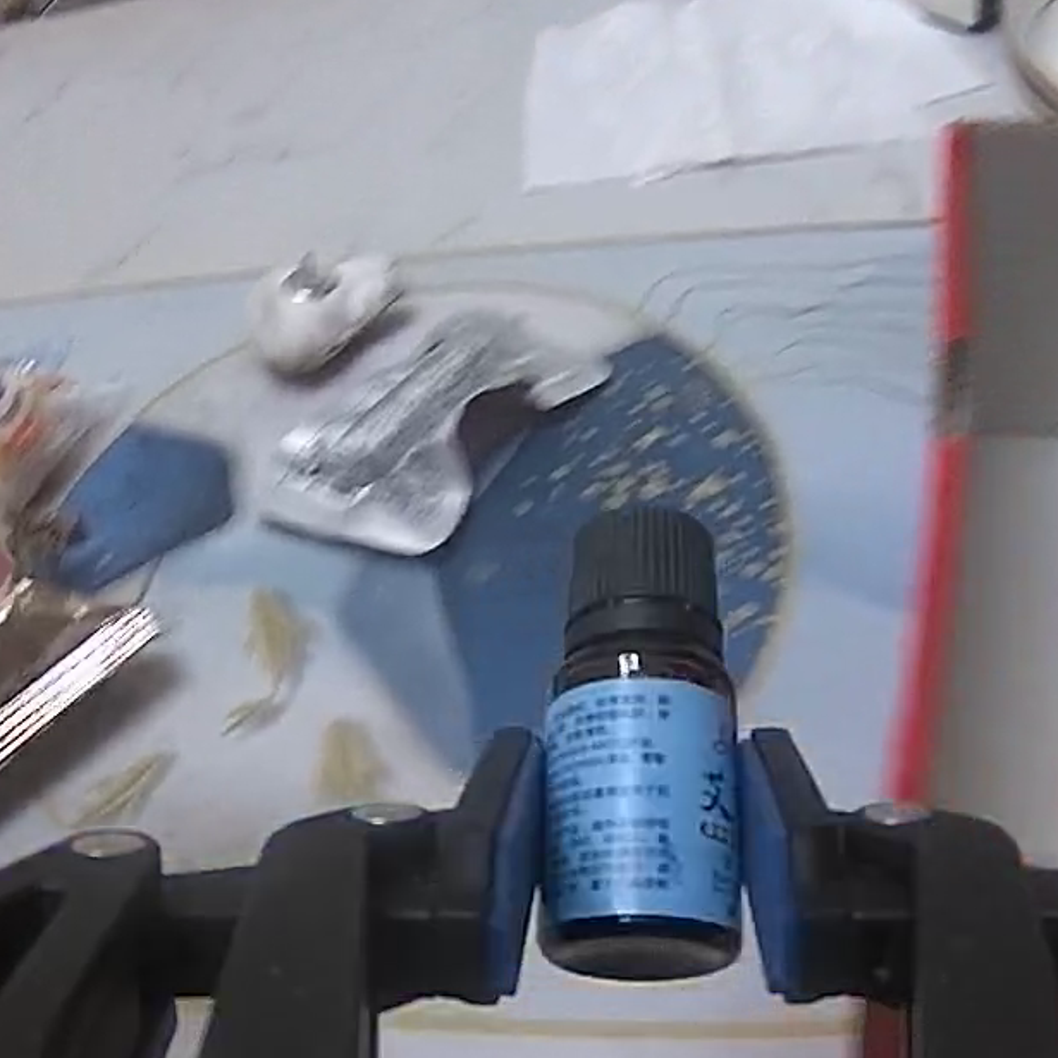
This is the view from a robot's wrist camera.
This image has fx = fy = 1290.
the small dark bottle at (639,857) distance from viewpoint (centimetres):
12.8
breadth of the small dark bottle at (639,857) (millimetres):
21
